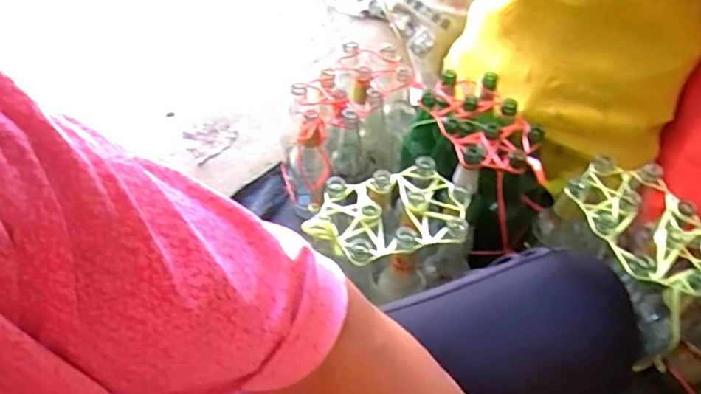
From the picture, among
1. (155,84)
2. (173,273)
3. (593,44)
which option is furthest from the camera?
(155,84)

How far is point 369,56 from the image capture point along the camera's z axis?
37.85 inches

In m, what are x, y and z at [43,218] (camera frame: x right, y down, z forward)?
(-0.100, 0.007, 0.173)

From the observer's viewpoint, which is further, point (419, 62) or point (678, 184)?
point (419, 62)

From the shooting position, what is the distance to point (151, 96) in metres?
1.165

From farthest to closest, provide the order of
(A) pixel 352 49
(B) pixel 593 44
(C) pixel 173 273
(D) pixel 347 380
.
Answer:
(A) pixel 352 49
(B) pixel 593 44
(D) pixel 347 380
(C) pixel 173 273

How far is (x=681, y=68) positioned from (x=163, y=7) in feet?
2.678

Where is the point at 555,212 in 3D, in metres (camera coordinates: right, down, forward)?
(0.313, 0.024, 0.813)

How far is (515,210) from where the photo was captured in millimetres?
843

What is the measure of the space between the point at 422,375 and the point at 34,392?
18.5cm

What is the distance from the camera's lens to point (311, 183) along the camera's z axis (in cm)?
94.8

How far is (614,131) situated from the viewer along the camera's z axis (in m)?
0.880

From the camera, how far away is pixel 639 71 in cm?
82.9

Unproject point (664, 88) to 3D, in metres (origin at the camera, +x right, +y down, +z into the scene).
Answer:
(0.495, -0.172, 0.840)

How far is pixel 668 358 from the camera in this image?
793 millimetres

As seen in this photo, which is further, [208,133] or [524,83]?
[208,133]

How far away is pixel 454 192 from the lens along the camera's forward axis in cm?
75.0

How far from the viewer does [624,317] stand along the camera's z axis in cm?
34.3

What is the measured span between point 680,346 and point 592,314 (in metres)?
0.562

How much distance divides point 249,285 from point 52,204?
101 millimetres

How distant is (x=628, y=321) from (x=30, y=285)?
334 mm

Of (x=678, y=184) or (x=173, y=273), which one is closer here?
(x=173, y=273)

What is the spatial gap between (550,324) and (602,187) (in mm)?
479
